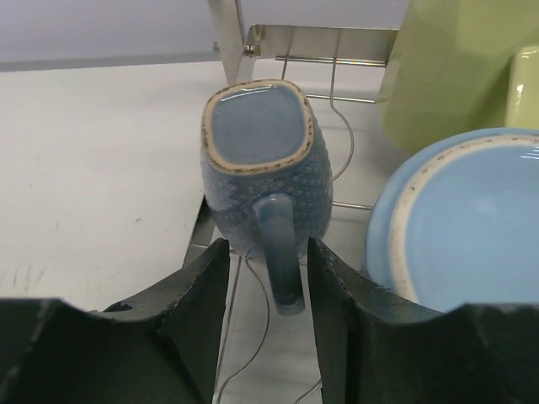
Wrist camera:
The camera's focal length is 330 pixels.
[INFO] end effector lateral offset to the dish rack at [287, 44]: Right by 1.1 centimeters.
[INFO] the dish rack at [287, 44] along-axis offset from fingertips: 16.6 centimeters.
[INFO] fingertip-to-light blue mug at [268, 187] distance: 5.5 centimeters.
